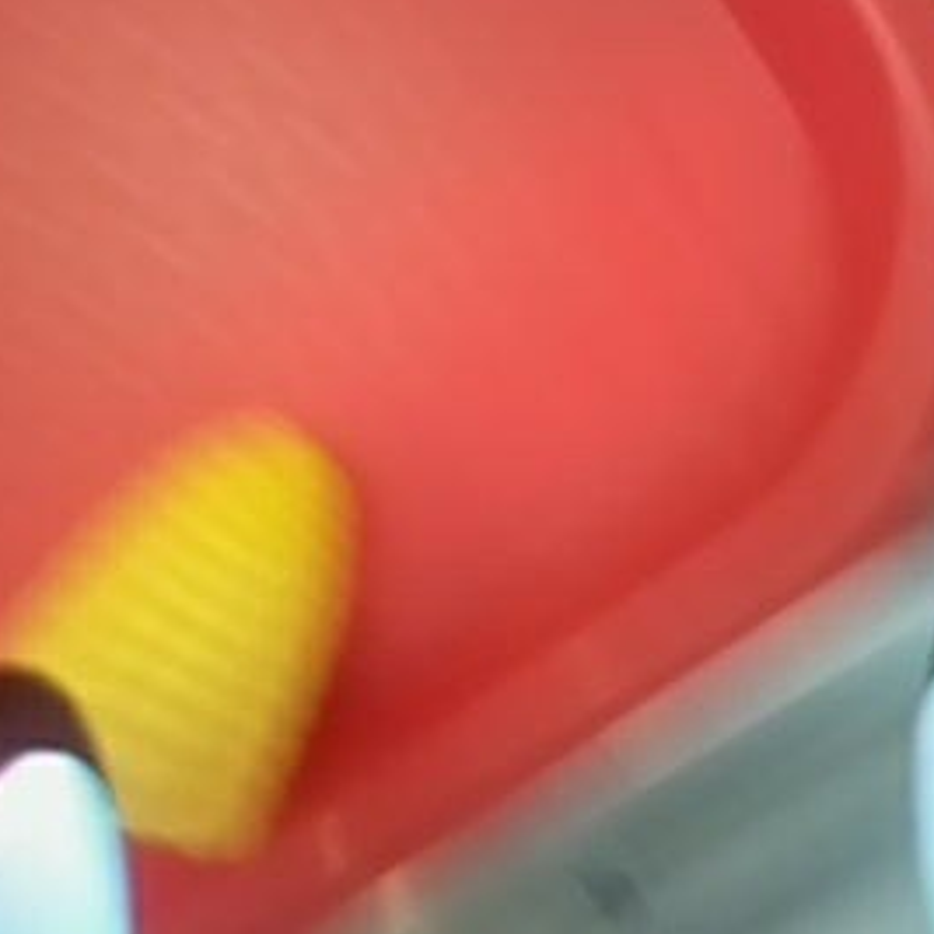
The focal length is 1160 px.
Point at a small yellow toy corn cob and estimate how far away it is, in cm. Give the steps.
Position in the image: (183, 624)
Edge pixels: (95, 519), (311, 719)
Size in pixels = sqrt((311 - 95)^2 + (719 - 519)^2) = 294 px
Actual size ≈ 3.5 cm
Depth = focal length * actual size / size in pixels = 1160 * 3.5 / 294 = 13.8 cm
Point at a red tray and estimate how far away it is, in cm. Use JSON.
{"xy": [369, 22], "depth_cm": 14.6}
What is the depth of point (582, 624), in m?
0.130
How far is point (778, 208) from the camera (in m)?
0.145
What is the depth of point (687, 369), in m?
0.142
